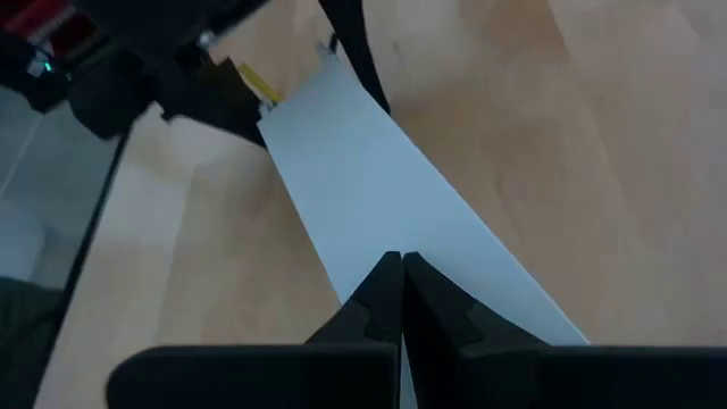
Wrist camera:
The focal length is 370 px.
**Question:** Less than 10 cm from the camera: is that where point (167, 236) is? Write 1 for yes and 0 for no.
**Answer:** 0

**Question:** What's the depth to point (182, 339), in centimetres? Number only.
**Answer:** 22.4

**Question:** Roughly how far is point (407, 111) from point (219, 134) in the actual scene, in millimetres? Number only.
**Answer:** 167

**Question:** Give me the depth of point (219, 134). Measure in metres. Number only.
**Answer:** 0.299

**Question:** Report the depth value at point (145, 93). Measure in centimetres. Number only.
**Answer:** 18.3

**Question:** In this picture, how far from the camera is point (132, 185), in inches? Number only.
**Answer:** 13.1

